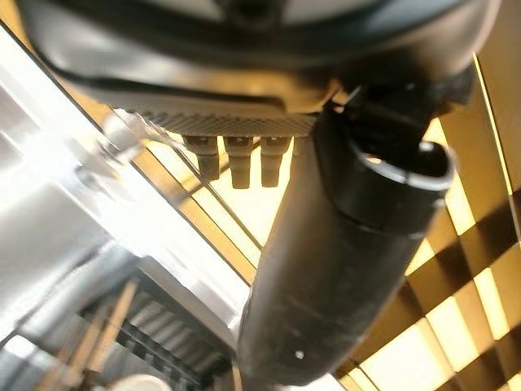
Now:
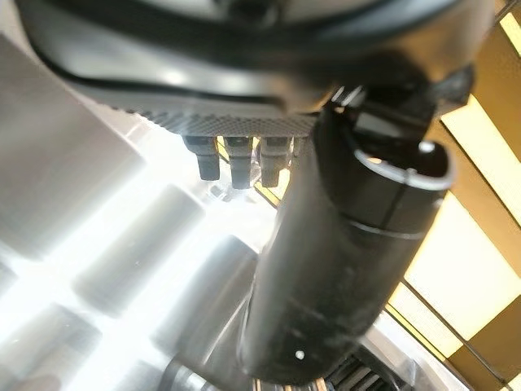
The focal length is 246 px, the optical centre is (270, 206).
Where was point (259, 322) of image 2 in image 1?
on the gripper
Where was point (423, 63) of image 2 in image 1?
on the gripper
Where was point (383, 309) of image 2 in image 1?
on the gripper
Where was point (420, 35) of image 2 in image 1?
on the gripper
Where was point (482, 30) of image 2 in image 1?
on the gripper
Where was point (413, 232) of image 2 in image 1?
on the gripper
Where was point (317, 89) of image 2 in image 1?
on the gripper
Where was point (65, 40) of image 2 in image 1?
on the gripper
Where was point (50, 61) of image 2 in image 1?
on the gripper
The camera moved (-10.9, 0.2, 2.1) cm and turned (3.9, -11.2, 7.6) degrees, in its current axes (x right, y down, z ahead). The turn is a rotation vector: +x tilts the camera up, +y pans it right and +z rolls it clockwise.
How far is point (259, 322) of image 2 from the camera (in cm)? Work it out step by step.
Same point in image 1: it moves with the camera, so can't triangulate
Depth ≈ 8.2 cm
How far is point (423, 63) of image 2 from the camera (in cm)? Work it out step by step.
Same point in image 1: it moves with the camera, so can't triangulate
Depth ≈ 4.6 cm
